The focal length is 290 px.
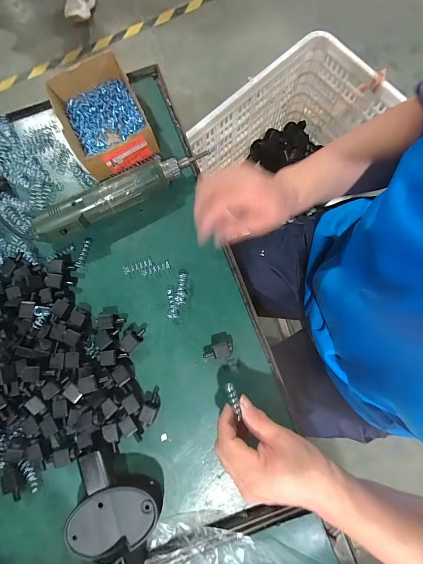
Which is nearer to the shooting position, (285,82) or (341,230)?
(341,230)

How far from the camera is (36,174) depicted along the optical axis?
427 mm

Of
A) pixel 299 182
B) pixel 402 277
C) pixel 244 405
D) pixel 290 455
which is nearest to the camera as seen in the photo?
pixel 402 277

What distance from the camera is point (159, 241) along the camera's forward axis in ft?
1.34

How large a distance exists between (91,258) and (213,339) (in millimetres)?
203

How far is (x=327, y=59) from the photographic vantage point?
38.53 inches

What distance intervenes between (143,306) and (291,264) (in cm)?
26.0

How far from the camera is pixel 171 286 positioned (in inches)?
15.47

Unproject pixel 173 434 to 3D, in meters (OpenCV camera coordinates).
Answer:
(-0.048, 0.191, 0.368)

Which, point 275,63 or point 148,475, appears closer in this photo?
point 148,475

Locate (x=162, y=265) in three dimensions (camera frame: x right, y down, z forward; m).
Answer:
(-0.066, -0.022, 0.399)

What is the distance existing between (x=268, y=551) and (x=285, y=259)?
1.269 ft

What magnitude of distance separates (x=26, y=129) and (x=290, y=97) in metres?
1.03

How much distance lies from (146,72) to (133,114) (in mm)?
85

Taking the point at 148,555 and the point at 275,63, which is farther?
the point at 275,63

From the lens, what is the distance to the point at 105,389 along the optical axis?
36.3 cm

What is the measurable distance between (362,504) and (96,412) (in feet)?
0.96

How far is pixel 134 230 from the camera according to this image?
41.2 centimetres

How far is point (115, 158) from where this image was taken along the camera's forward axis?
0.40m

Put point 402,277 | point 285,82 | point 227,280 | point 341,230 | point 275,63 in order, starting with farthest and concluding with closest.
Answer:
point 285,82 → point 275,63 → point 341,230 → point 227,280 → point 402,277

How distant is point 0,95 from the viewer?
139.2cm

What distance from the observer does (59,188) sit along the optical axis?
0.43 m

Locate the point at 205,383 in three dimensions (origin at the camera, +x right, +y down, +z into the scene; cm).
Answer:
(-0.8, 13.0, 37.6)
